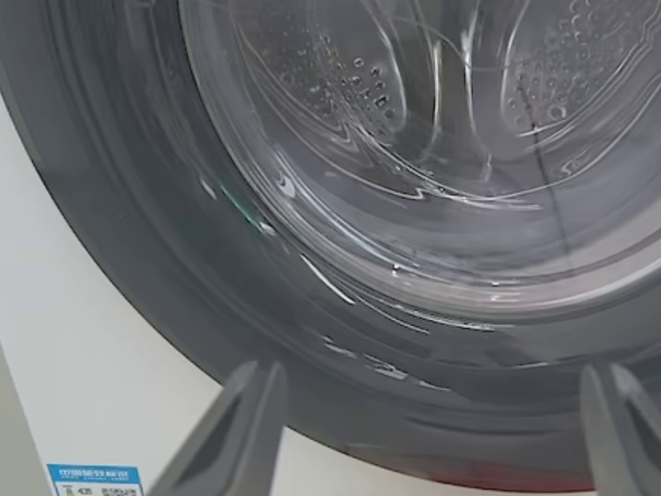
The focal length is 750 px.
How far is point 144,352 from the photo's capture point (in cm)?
49.8

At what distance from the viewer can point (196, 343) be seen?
0.447 meters

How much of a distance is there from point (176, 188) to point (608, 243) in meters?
0.248

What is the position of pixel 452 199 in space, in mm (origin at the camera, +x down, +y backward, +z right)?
(-29, -460, 77)

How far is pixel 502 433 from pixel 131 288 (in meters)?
0.224

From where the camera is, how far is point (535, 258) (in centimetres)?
43.8

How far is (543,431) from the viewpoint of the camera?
39.5 cm

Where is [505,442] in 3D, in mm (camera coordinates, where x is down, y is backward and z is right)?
(109, -399, 97)

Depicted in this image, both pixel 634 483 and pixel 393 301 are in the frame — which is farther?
pixel 393 301

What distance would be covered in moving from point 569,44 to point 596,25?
0.72 inches

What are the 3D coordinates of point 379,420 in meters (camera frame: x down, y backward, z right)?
(0.098, -0.416, 0.029)

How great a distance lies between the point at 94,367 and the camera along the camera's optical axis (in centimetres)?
51.0

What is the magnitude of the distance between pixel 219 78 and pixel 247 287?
118 millimetres

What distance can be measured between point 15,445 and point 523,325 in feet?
1.815

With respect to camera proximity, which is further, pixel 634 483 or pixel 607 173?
pixel 607 173

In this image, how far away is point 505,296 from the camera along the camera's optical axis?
430 millimetres

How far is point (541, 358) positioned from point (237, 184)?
20.0cm

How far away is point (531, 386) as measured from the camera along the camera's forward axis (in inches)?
16.03

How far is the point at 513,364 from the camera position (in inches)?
16.29

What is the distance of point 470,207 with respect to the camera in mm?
458

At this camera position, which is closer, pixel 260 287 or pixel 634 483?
pixel 634 483
